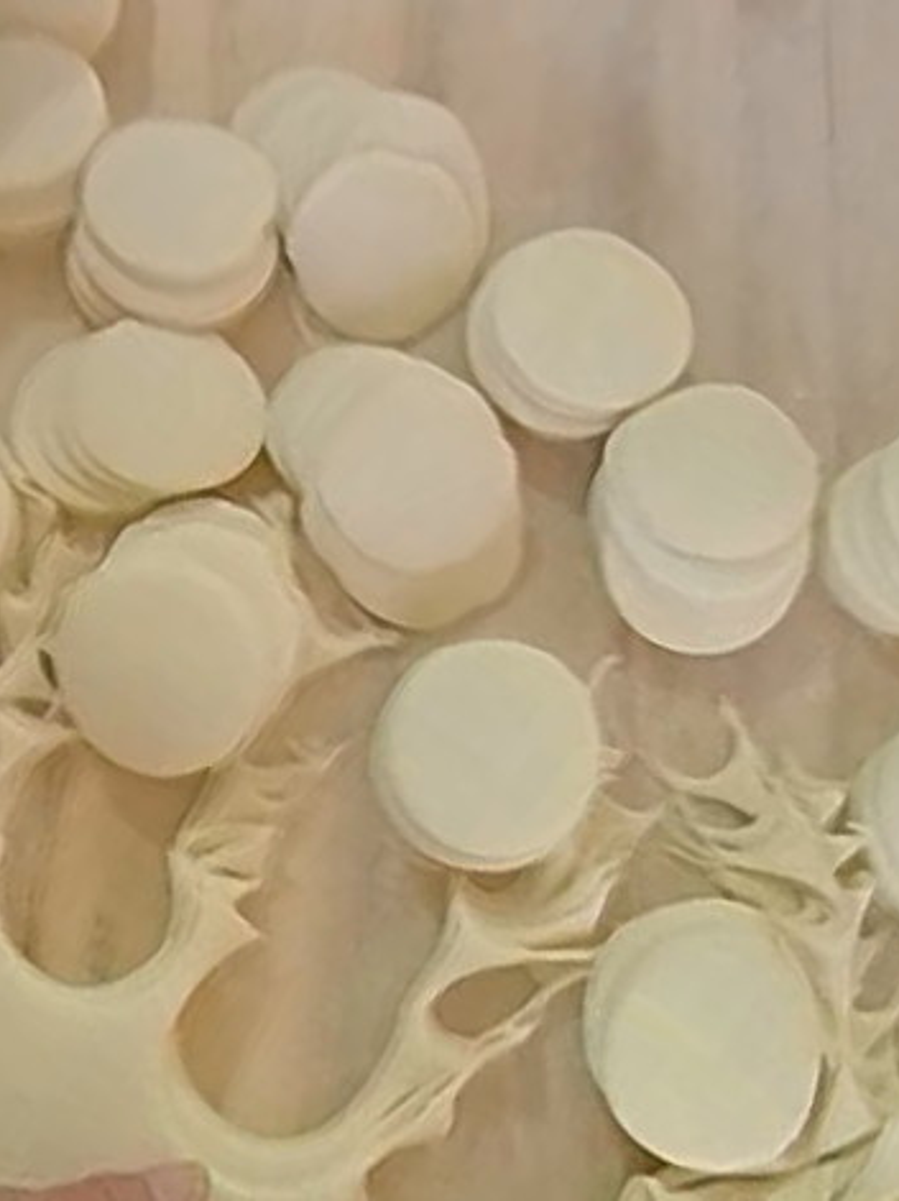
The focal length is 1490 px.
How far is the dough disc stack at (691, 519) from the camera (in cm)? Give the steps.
Endpoints: (704, 383), (704, 657)
Actual size ≈ 8.3 cm
Apparent size = 657 - 383 = 274 px
Depth = focal length · actual size / apparent size = 1490 · 8.3 / 274 = 45.1 cm
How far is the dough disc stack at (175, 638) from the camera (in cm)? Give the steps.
Endpoints: (275, 532), (83, 739)
Actual size ≈ 8.2 cm
Apparent size = √((275 - 83)² + (739 - 532)²) = 282 px
Depth = focal length · actual size / apparent size = 1490 · 8.2 / 282 = 43.3 cm
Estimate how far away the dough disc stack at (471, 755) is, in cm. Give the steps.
Endpoints: (369, 755), (603, 755)
Actual size ≈ 6.8 cm
Apparent size = 603 - 369 = 234 px
Depth = focal length · actual size / apparent size = 1490 · 6.8 / 234 = 43.3 cm
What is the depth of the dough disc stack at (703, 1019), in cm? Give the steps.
Endpoints: (701, 898), (701, 1172)
Actual size ≈ 7.6 cm
Apparent size = 1172 - 898 = 274 px
Depth = focal length · actual size / apparent size = 1490 · 7.6 / 274 = 41.3 cm
